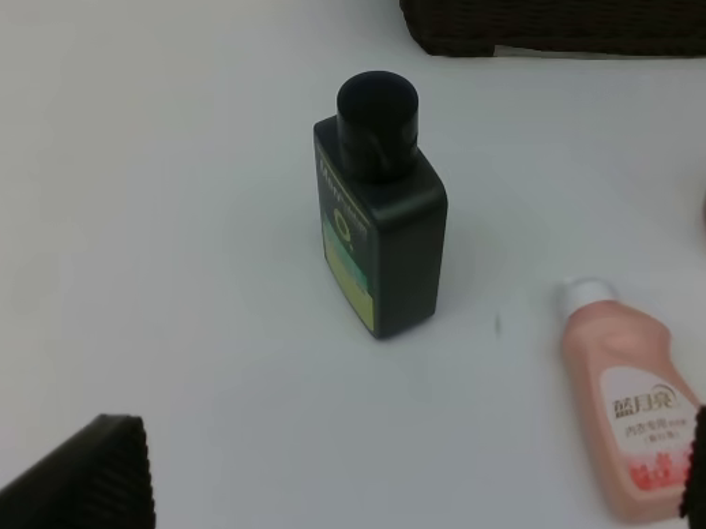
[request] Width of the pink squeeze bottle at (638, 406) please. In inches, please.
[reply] 1.9 inches.
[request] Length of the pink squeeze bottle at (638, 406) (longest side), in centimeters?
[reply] 11.2 centimeters.
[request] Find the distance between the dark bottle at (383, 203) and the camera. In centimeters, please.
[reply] 34.1 centimeters.
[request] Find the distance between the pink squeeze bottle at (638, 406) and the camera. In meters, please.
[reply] 0.369 meters.
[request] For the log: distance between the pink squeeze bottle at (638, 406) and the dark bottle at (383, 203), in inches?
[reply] 5.7 inches.
